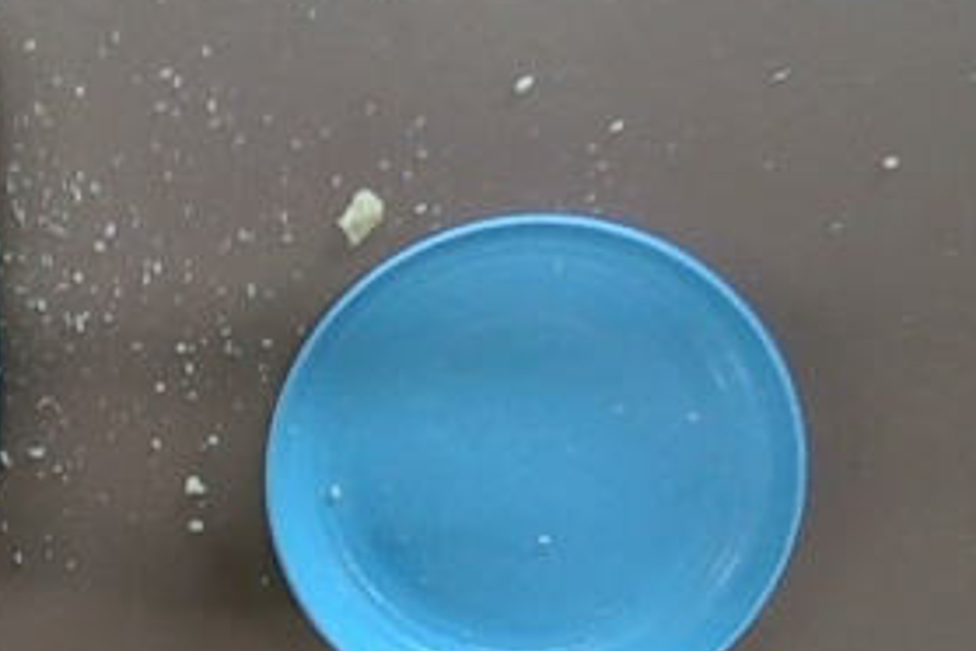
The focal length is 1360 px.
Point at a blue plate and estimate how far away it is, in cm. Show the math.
Location: (540, 449)
Edge pixels: (267, 472), (806, 472)
Size in the image = 806 - 267 = 539 px
Actual size ≈ 19.8 cm
Distance from the camera = focal length * actual size / size in the image = 1360 * 19.8 / 539 = 50.0 cm
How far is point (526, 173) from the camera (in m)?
0.495
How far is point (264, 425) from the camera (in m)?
0.521
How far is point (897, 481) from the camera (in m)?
0.523
